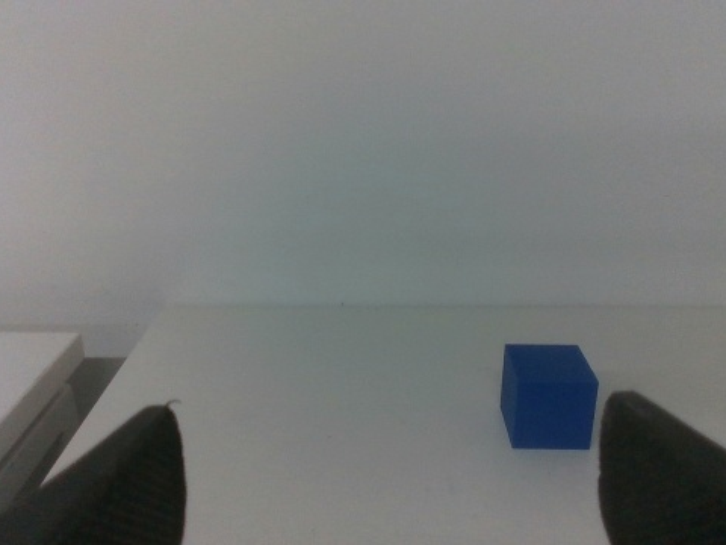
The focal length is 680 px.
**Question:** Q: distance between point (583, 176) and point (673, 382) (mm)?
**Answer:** roughly 193 mm

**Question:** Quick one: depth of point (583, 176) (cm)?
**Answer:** 60.8 cm.

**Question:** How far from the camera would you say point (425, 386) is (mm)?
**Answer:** Maybe 521 mm.

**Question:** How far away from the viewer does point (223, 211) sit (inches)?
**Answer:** Approximately 24.5 in.

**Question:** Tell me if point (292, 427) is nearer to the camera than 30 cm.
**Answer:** no

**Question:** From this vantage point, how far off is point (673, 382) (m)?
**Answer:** Roughly 0.526 m.

